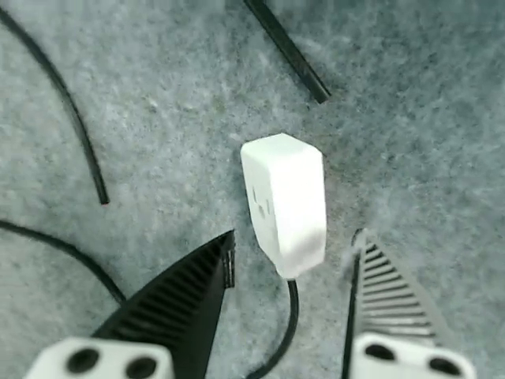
[INFO] the socket at column 282, row 197 length estimate: 5.4 centimetres
[INFO] nearer item, the socket at column 282, row 197 vs the bench at column 410, row 158: the socket
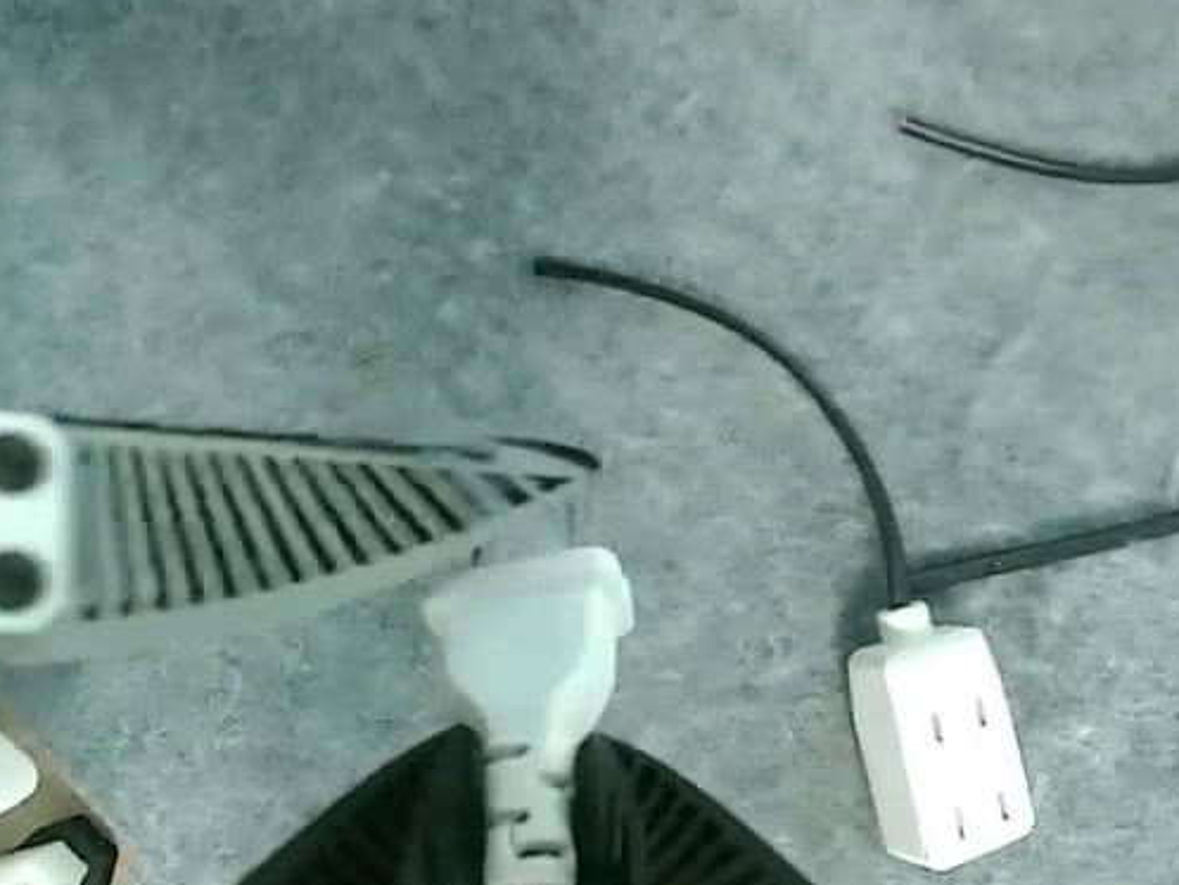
[INFO] the white outlet socket at column 942, row 748 length estimate: 5.6 centimetres
[INFO] nearer item, the white two-prong plug at column 527, row 644 vs the white outlet socket at column 942, row 748: the white two-prong plug
